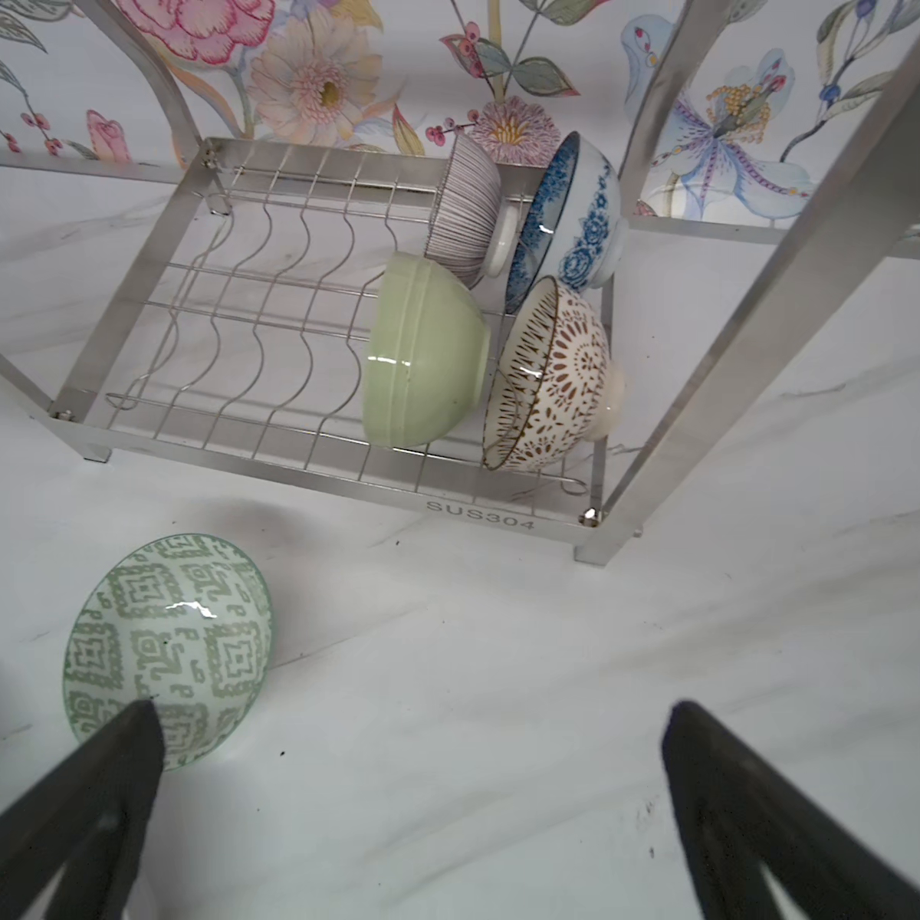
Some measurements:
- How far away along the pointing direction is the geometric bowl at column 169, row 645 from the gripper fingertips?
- Around 177 mm.
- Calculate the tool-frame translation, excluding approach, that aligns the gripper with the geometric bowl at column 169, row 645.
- Left 150 mm, down 172 mm.
